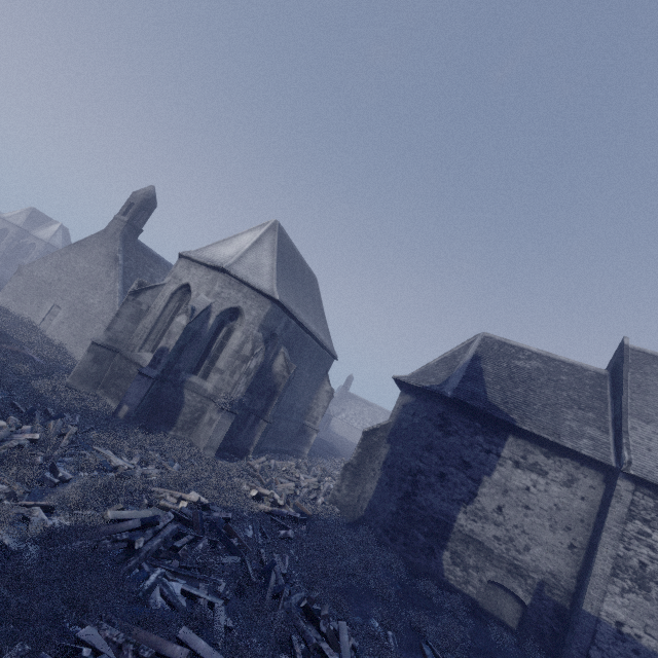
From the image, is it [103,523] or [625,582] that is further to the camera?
[625,582]

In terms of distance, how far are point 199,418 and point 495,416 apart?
499 inches

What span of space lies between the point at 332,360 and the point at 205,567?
58.6 feet

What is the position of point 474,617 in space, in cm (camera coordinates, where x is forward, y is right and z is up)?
(1189, 526, -1042)

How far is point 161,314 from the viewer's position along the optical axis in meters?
15.2

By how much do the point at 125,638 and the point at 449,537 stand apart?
11913mm

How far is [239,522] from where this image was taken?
9656 millimetres

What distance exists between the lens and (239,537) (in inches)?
331

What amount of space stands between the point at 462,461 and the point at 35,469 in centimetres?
1385

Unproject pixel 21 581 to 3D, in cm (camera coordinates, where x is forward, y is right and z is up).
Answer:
(467, -437, -358)

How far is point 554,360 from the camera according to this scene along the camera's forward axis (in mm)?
16703

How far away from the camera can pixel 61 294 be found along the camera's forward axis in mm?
23391

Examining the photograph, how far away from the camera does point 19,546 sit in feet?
17.3

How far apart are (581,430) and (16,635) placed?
16.4m

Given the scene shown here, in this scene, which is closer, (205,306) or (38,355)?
(205,306)

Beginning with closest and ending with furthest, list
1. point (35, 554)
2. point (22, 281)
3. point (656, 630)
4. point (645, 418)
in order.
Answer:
point (35, 554)
point (656, 630)
point (645, 418)
point (22, 281)

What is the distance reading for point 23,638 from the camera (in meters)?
3.89

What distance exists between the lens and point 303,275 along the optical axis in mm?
21609

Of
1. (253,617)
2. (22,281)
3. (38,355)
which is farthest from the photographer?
(22,281)

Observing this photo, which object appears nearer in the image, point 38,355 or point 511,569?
point 511,569

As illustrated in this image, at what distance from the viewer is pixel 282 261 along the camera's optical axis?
18172 millimetres

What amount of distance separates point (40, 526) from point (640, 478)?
16.4m

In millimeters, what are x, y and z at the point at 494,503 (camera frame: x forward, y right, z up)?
(12820, 6430, -6791)
